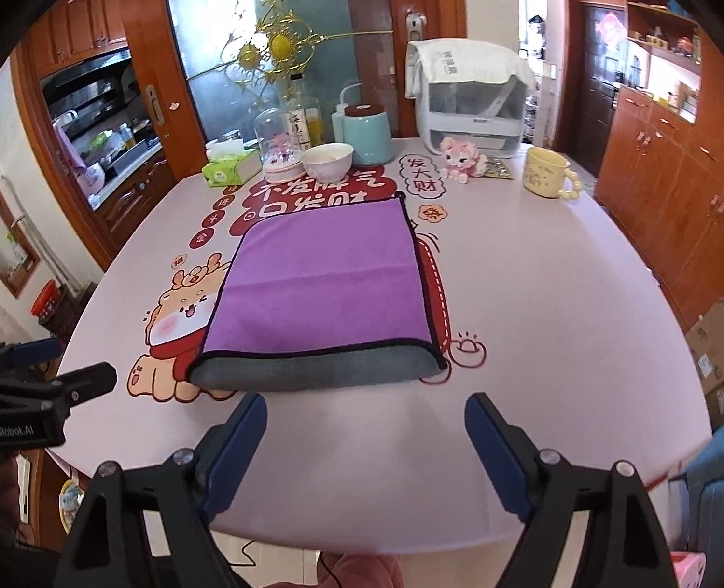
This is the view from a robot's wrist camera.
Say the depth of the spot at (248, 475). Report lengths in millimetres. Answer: around 234 millimetres
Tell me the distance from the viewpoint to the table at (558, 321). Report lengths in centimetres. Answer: around 31.0 centimetres
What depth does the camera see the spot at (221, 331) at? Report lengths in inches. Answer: around 13.8 inches
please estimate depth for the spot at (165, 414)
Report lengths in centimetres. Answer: around 28.0 centimetres
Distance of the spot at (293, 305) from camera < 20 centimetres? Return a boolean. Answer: false
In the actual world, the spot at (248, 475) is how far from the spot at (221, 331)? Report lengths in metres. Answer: around 0.187 metres
